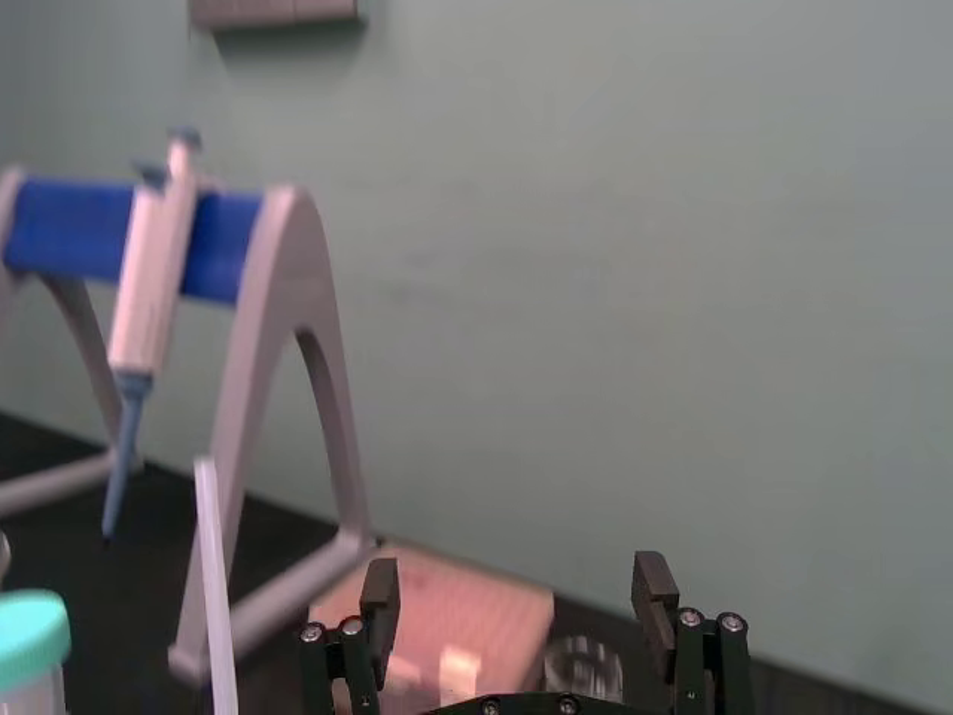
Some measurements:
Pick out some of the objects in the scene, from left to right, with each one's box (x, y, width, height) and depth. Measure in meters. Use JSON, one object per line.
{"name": "pipette stand", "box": [0, 170, 121, 347], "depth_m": 0.485}
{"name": "pipette stand", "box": [170, 188, 204, 496], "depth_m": 0.335}
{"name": "pink box", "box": [310, 545, 244, 170], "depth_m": 0.312}

